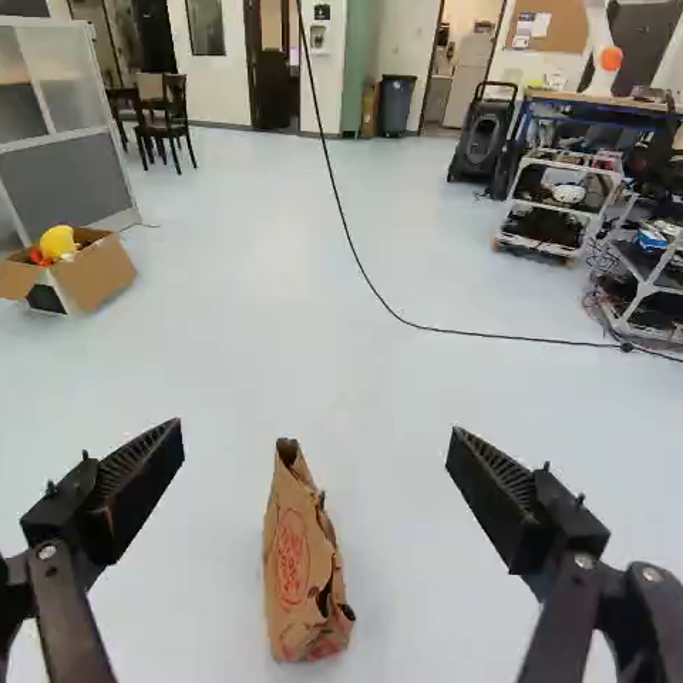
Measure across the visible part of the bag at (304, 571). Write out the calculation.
True span ≈ 48.1 cm
Edges: (287, 440), (316, 659)
Apparent span = √((316 - 287)² + (659 - 440)²) = 221 px
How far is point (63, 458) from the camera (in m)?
1.163
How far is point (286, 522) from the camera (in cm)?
78.2
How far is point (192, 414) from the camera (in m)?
1.317
